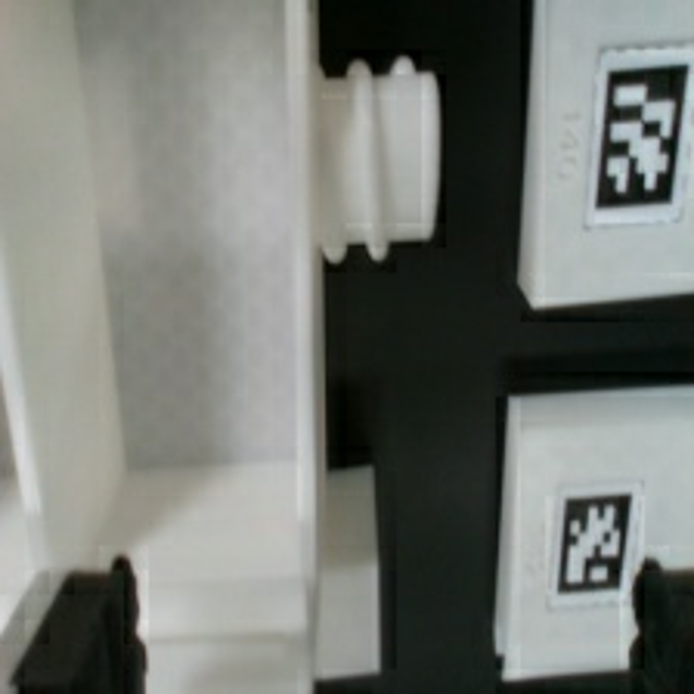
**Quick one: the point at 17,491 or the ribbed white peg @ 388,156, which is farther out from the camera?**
The point at 17,491.

